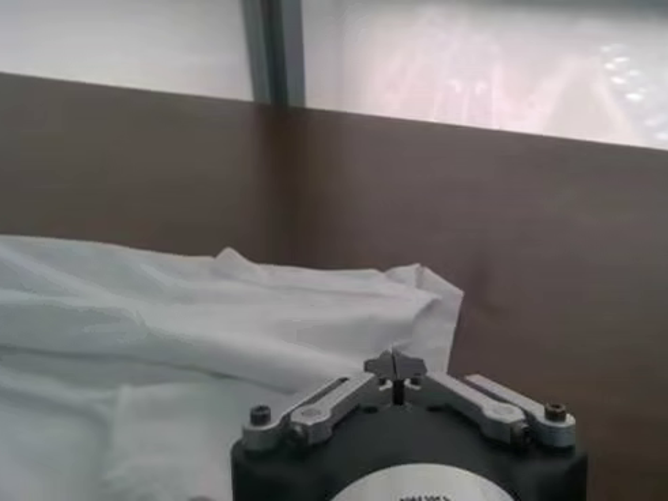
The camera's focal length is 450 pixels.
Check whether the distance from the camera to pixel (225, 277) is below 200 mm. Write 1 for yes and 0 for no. 0
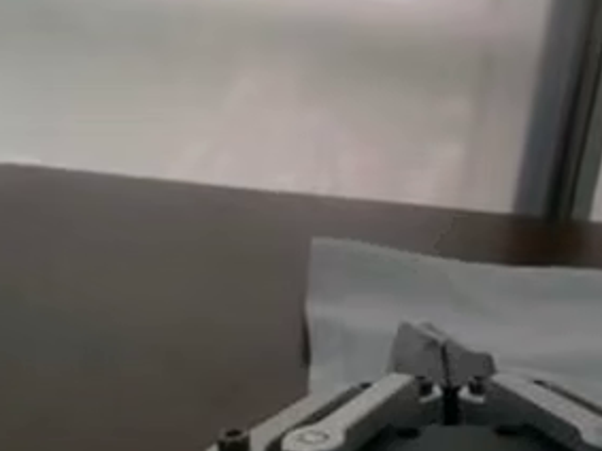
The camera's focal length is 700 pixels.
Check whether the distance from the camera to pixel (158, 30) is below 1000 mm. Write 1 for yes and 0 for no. 1
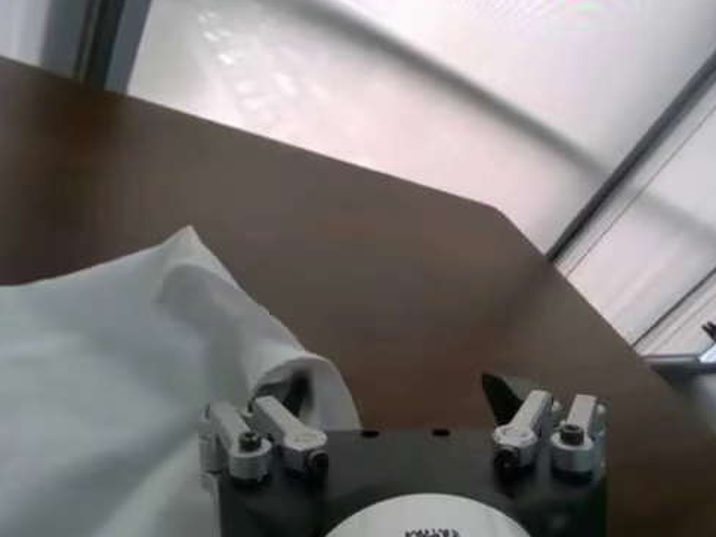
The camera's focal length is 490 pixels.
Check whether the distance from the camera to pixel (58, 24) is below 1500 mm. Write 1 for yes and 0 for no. 1
